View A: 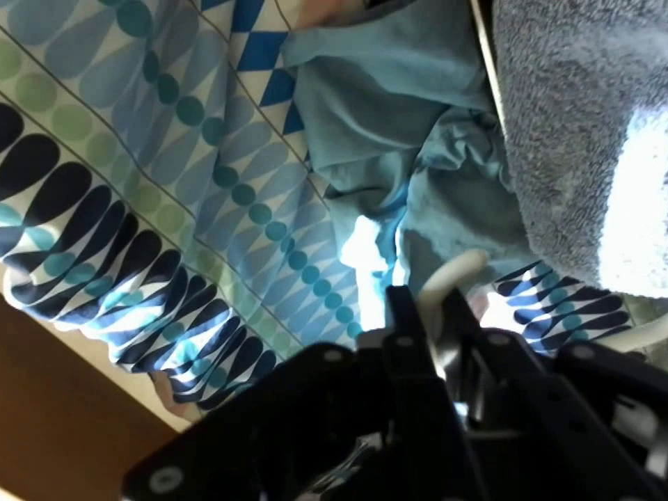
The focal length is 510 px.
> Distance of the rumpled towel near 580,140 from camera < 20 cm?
no
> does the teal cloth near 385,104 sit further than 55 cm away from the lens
no
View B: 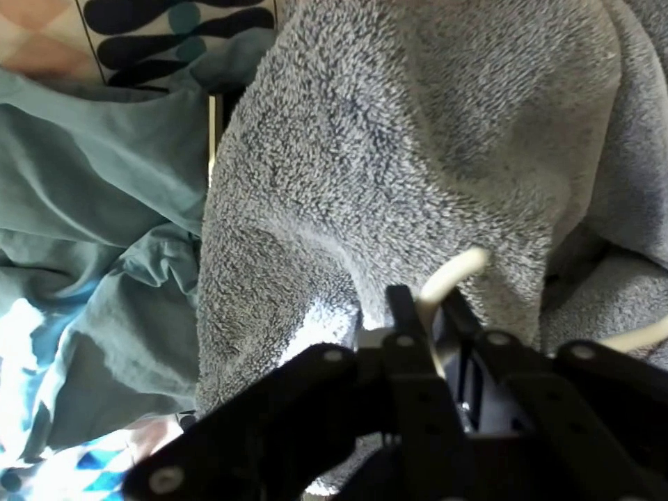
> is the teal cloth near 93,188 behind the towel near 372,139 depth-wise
yes
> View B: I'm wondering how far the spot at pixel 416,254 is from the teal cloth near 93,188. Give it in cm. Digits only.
18.8
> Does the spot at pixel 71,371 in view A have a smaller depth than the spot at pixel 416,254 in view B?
no
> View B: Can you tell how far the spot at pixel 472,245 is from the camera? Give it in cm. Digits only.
20.1
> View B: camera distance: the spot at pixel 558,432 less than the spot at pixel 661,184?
yes
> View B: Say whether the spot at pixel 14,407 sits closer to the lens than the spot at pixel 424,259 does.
no
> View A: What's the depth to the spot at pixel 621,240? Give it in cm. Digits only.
29.0
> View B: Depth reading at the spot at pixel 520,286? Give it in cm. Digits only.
20.9
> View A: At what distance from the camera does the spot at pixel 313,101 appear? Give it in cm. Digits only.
32.5
